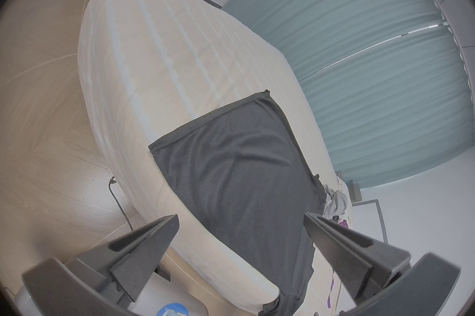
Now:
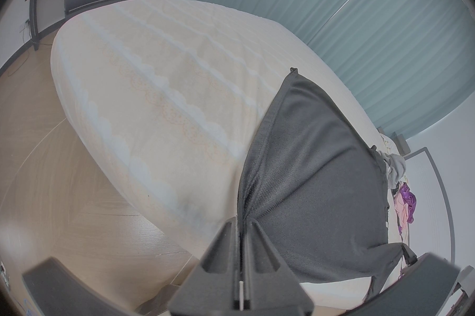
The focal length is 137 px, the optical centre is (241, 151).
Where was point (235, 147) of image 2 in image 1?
[195, 115]
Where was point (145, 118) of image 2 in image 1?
[151, 77]
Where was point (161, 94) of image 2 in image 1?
[166, 68]
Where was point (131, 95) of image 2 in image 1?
[148, 60]
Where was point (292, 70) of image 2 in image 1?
[265, 90]
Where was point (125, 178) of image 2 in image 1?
[124, 103]
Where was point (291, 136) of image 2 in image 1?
[236, 127]
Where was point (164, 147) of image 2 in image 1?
[155, 96]
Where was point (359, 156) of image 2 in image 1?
[297, 174]
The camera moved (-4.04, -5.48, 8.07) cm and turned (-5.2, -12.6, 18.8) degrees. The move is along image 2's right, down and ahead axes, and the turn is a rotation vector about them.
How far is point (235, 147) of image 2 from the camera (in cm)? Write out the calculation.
Match in image 1: (195, 115)
Lens distortion: small
Without the rotation = (195, 115) rotated by (5.2, 12.6, -18.8) degrees = (215, 116)
Disparity in y = 116 - 147 = -31 px
Pixels from centre = 116 - 151 = -35 px
Depth = (focal length * move down - pixels from centre * move ahead) / disparity = (137 * (-5.48) - (-35) * 8.07) / (-31) = (-750.76 - (-282.45)) / (-31) = -468.31 / (-31) = 15.1 cm
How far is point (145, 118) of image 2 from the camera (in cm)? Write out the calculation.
Match in image 1: (151, 77)
Lens distortion: too large to triangulate
Depth by eye ~ 11.1 cm
